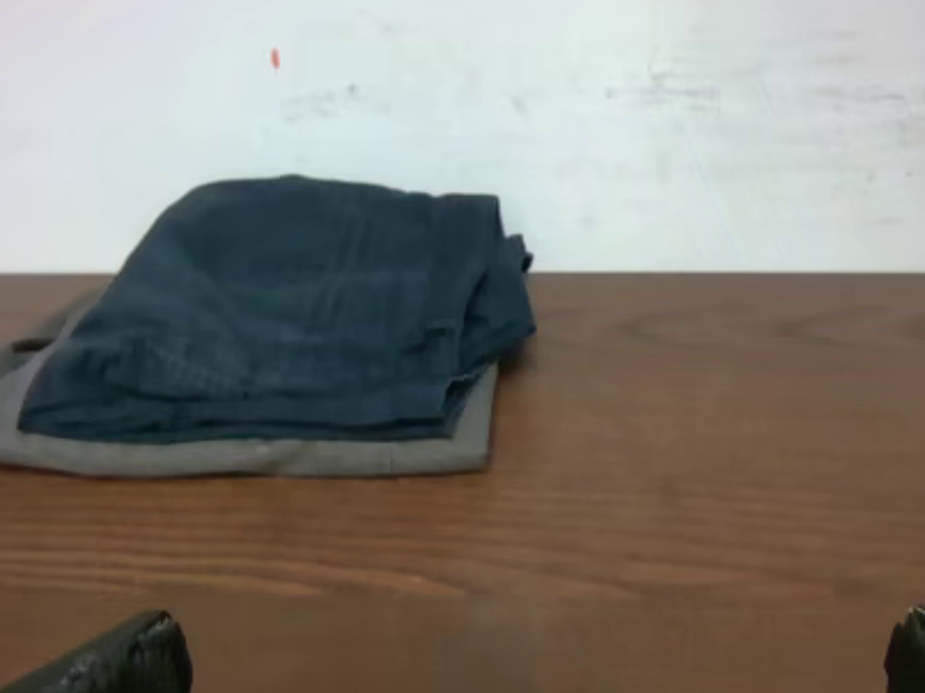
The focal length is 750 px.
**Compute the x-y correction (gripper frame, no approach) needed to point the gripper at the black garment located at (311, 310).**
14.0 cm to the left and 8.7 cm down

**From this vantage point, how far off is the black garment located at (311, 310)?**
About 45.2 cm

